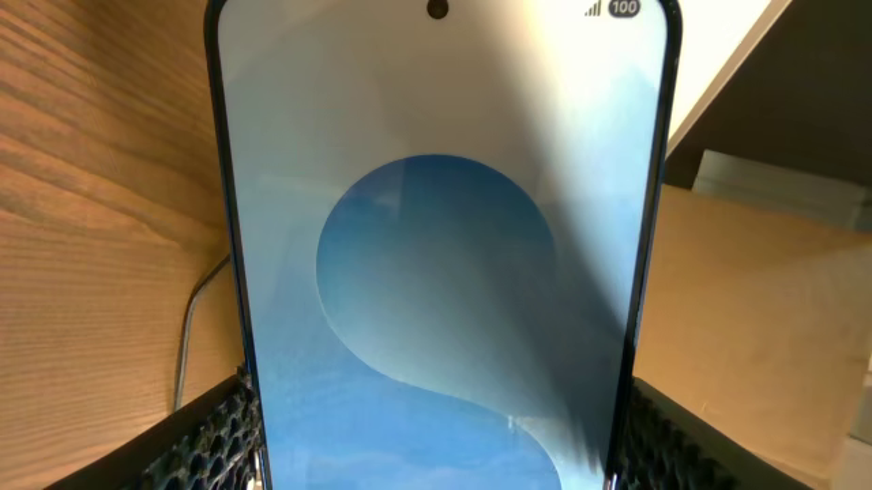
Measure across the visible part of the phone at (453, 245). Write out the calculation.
Actual size ≈ 7.4 cm
Endpoints: (232, 245), (649, 245)
Size in pixels = 649 − 232 = 417 px
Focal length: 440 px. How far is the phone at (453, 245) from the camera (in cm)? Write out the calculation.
Distance from the camera = focal length × actual size ÷ size in pixels = 440 × 7.4 ÷ 417 = 7.8 cm
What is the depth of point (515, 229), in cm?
7.7
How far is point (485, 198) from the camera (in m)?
0.076
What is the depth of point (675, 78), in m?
0.070
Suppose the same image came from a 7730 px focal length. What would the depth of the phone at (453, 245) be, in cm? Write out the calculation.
Distance from the camera = focal length × actual size ÷ size in pixels = 7730 × 7.4 ÷ 417 = 137.2 cm
